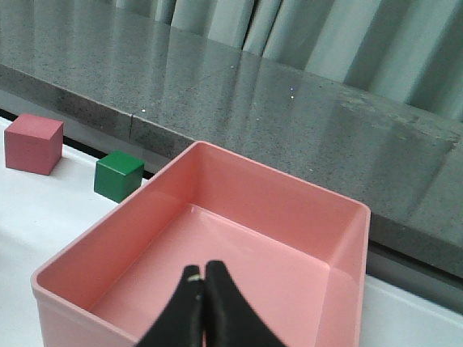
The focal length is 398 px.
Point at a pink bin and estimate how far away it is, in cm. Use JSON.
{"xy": [204, 146], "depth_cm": 53.4}
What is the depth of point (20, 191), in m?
0.533
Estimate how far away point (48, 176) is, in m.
0.571
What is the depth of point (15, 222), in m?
0.484
